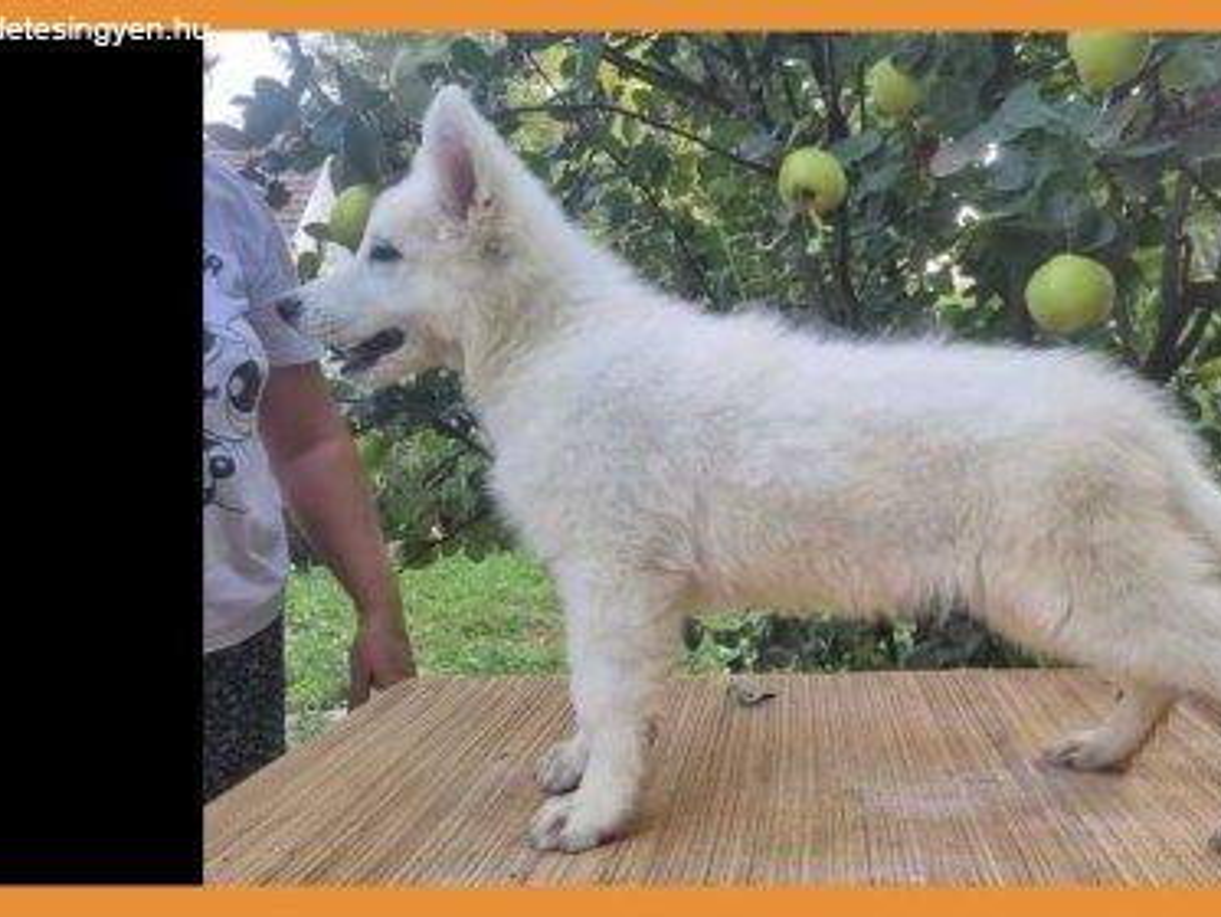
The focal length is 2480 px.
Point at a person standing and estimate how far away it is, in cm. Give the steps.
Location: (273, 479)
Endpoints: (234, 171), (286, 748)
Size in pixels = sqrt((286 - 234)^2 + (748 - 171)^2) = 579 px
Actual size: about 62.1 cm
Distance from the camera = focal length * actual size / size in pixels = 2480 * 62.1 / 579 = 266.0 cm
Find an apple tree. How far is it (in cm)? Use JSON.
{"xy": [1006, 221], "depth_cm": 253.6}
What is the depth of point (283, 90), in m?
2.526
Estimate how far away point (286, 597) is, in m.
2.713
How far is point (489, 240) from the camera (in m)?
2.497
